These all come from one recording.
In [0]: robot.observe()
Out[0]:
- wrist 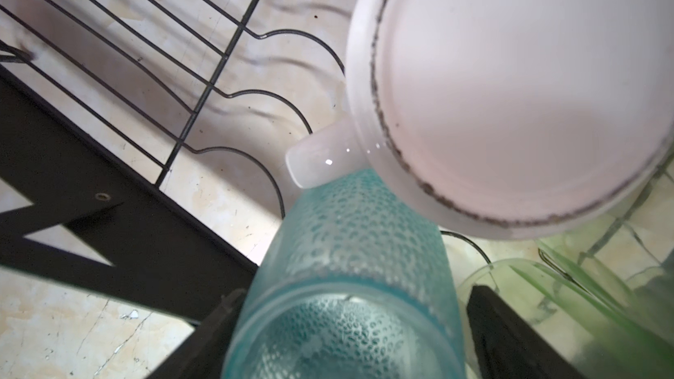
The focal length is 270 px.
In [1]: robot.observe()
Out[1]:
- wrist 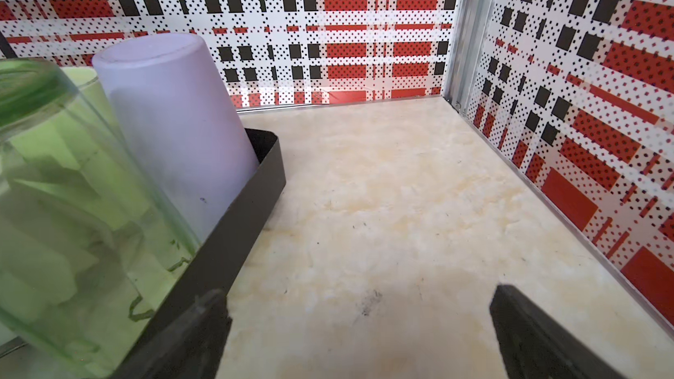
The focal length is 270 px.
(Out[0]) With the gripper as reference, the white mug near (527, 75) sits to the right.
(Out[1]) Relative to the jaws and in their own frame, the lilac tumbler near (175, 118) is four inches left, one inch up and four inches forward.
